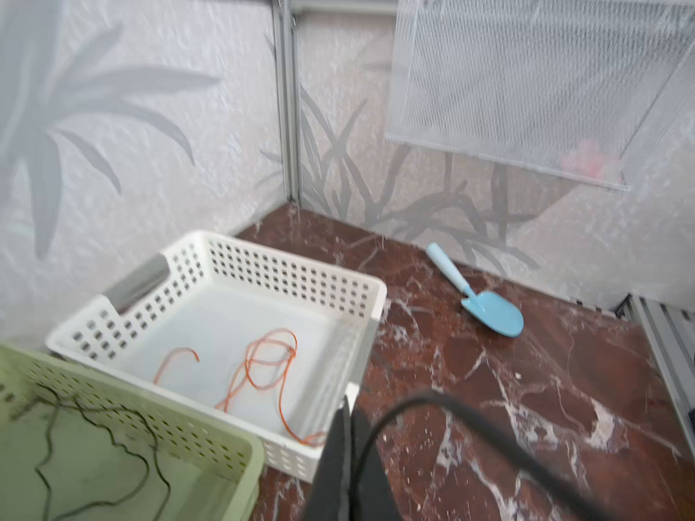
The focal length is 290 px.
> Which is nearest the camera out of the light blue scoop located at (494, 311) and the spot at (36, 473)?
The spot at (36, 473)
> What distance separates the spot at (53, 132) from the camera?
341 mm
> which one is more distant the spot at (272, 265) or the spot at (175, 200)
The spot at (175, 200)
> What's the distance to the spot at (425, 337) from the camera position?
420 mm
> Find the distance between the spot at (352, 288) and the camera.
397 mm
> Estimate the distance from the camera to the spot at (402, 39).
420 mm
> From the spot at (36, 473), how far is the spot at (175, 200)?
361 mm
